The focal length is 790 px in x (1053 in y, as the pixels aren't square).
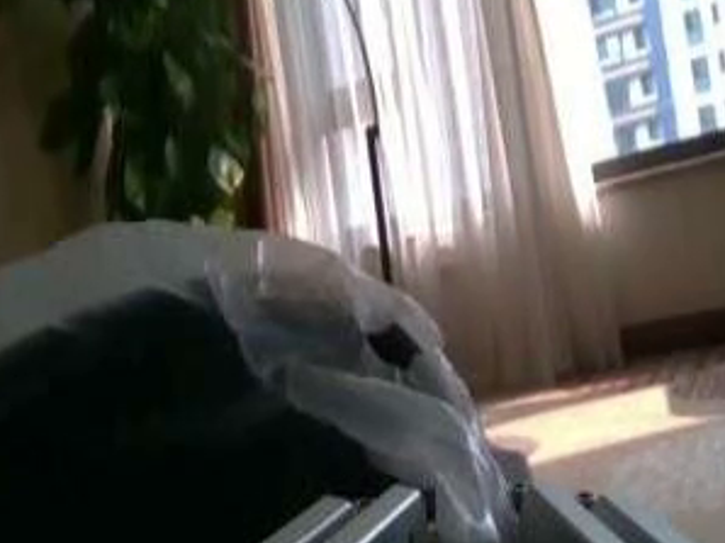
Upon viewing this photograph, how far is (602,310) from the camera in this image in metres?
2.63

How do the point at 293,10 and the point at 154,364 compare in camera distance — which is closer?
the point at 154,364

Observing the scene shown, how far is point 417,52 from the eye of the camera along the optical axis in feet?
9.51

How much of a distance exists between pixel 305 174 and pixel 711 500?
208.0 cm

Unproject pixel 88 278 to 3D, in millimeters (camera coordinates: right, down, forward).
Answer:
(-76, 1, 224)

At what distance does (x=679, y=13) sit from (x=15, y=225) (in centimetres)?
228.5

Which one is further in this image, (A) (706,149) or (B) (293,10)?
(B) (293,10)

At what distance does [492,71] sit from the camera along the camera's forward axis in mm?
2744

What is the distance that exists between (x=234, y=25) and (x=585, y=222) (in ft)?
4.90

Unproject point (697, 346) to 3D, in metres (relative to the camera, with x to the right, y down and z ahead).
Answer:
(1.102, 0.186, 2.550)

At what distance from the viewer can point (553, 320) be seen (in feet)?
8.77

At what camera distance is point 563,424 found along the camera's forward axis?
83.24 inches

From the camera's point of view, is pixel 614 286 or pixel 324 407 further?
pixel 614 286

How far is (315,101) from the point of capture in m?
3.14

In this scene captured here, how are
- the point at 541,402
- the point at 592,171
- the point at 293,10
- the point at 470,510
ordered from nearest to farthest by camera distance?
the point at 470,510, the point at 541,402, the point at 592,171, the point at 293,10

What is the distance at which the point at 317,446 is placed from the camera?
0.21 m

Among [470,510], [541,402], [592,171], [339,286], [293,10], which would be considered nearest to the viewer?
[470,510]

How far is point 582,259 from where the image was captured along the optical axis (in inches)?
104.19

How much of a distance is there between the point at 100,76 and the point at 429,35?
114.4cm

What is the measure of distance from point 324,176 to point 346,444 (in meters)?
2.94

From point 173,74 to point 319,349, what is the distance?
7.883 feet

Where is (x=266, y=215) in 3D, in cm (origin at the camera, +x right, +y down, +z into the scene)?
(-36.8, -16.5, 308.1)

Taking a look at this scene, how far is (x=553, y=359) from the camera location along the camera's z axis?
2658 millimetres
